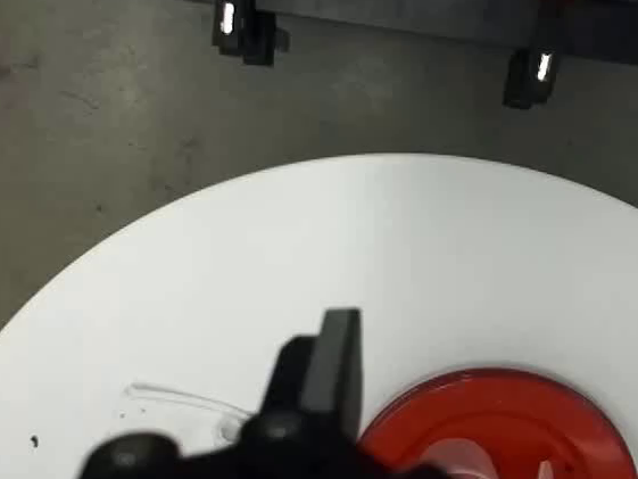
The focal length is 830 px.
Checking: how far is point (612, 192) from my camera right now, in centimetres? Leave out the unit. 144.7
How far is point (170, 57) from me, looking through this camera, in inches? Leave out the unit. 58.4
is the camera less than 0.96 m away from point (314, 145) no
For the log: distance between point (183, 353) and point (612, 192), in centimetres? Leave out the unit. 97.1
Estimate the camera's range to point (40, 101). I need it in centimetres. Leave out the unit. 152.2
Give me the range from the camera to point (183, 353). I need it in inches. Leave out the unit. 29.2
